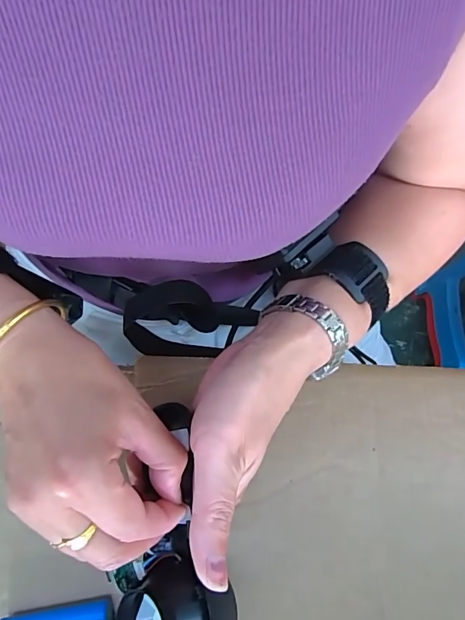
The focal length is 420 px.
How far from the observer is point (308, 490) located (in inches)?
11.85

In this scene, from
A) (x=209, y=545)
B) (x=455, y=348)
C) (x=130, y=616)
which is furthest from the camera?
(x=455, y=348)

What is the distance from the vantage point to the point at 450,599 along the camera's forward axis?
281 millimetres

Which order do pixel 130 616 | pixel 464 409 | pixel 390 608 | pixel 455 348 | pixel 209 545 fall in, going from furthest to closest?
pixel 455 348
pixel 464 409
pixel 390 608
pixel 130 616
pixel 209 545

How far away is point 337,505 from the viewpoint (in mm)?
297

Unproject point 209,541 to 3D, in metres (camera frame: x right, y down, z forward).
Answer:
(-0.012, 0.114, 0.199)

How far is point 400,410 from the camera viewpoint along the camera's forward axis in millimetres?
328

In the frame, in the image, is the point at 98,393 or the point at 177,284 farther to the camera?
the point at 177,284

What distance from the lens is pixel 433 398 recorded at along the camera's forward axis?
0.33 meters

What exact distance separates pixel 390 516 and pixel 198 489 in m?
0.17

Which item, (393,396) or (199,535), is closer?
(199,535)

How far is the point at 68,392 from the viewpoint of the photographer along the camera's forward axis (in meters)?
0.20

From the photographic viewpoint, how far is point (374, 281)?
0.27 meters

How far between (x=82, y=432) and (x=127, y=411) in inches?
1.30

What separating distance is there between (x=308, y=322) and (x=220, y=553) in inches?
5.20

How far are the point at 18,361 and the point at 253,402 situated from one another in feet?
0.41

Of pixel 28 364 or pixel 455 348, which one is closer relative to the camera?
pixel 28 364

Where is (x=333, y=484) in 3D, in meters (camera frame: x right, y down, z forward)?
(0.072, 0.127, 0.303)

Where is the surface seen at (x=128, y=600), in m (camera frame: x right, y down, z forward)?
(-0.060, 0.169, 0.230)

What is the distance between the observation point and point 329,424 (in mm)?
320

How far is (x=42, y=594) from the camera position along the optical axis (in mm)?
274

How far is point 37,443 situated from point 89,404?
0.097 feet

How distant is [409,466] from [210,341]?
0.613ft
